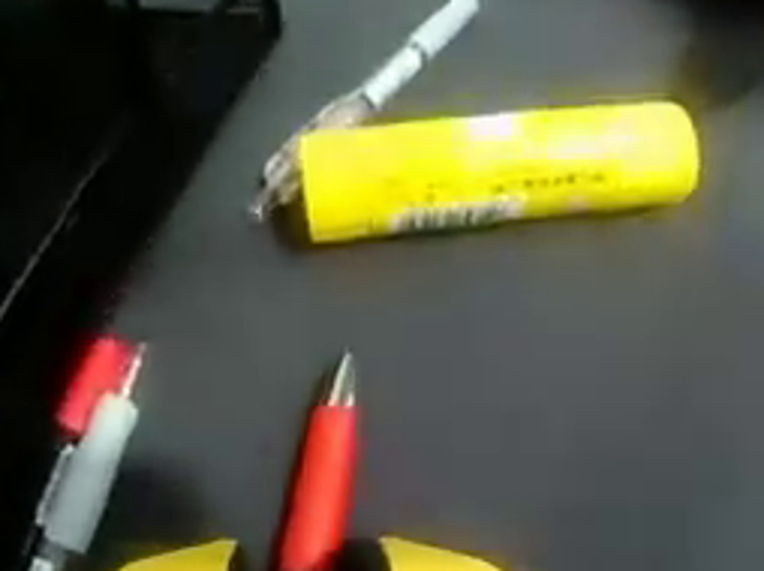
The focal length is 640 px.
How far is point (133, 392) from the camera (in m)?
0.158
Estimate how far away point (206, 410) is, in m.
0.153
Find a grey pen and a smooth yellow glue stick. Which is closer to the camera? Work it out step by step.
Grey pen: pixel (82, 488), depth ≈ 13.7 cm
Smooth yellow glue stick: pixel (497, 169), depth ≈ 15.9 cm
Comparison: 13.7 < 15.9
Closer: grey pen
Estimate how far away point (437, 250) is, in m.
0.173
